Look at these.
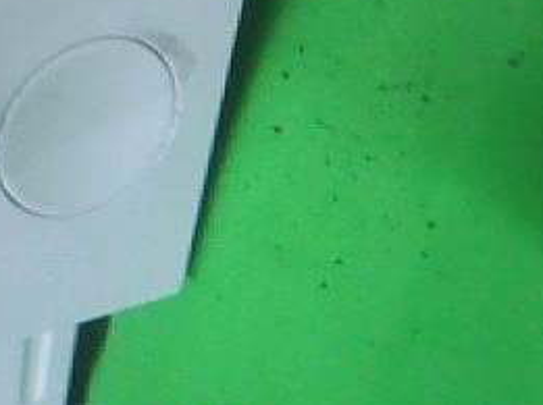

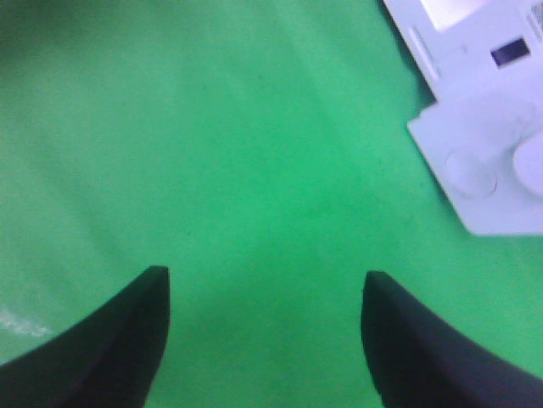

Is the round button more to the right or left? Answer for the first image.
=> left
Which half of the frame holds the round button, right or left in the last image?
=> right
